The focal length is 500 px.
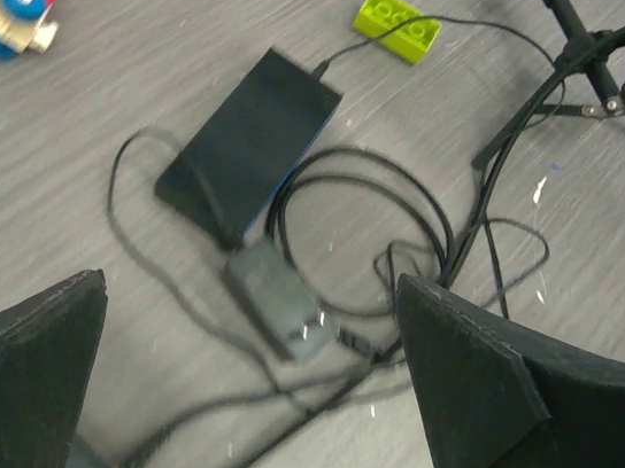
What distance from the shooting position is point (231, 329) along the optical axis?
31.8 cm

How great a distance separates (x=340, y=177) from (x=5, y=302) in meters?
0.240

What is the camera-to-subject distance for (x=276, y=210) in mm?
346

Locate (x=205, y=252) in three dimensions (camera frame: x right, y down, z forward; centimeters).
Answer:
(-7.2, 1.3, 32.8)

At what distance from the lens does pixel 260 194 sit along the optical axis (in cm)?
32.3

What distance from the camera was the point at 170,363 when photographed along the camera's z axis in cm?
30.2

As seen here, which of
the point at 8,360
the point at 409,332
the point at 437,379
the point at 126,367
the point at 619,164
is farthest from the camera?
the point at 619,164

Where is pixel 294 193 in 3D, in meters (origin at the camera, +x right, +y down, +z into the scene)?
(-0.014, -0.029, 0.359)

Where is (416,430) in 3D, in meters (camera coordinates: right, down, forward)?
(0.066, 0.128, 0.332)

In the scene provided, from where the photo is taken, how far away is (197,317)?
0.314 meters

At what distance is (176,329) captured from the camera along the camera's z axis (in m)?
0.308

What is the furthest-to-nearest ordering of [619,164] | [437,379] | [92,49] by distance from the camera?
[619,164] → [92,49] → [437,379]

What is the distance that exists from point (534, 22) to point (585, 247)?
216 mm

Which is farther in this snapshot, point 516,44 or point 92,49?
point 516,44

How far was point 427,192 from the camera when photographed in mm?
386

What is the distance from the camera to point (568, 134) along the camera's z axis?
444 mm

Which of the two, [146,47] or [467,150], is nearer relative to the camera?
[146,47]

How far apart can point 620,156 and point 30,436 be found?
0.492 meters

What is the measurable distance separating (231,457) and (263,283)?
108mm

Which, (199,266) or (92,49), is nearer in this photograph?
(199,266)

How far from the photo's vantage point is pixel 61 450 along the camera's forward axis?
11.2 centimetres
